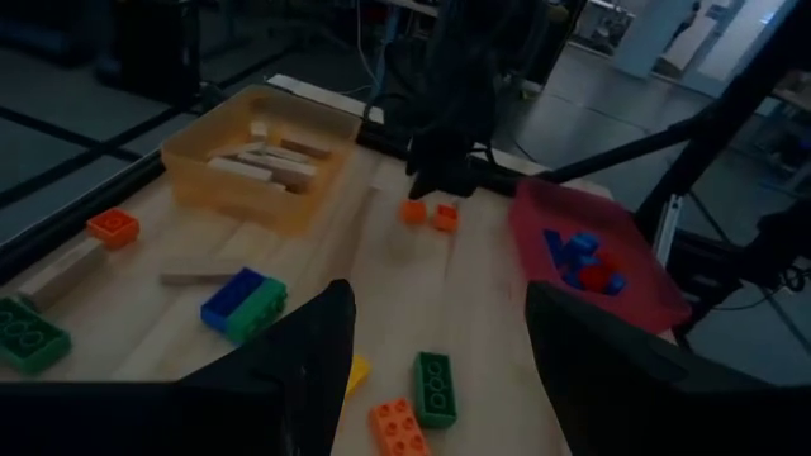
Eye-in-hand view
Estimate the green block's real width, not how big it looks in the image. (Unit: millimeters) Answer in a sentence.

My estimate is 36 mm.

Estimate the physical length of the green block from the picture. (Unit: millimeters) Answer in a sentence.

I'd guess 68 mm.

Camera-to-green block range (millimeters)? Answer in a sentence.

Its depth is about 379 mm.

